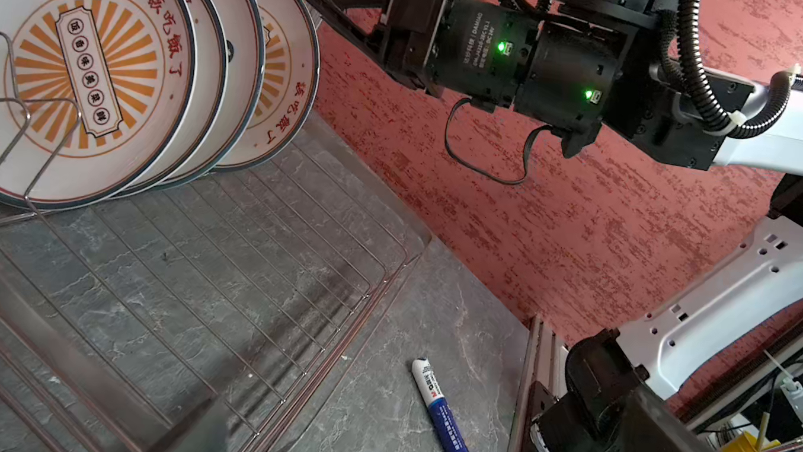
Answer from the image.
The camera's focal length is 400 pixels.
The forward offset of the dish rack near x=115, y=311 from the gripper's fingertips along the gripper's pointing direction is 0.150 m.
The lateral shift required before the jaws line up with the dish rack is 0.209 m left.
The approach depth from the fingertips to the blue marker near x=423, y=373 is about 0.228 m.
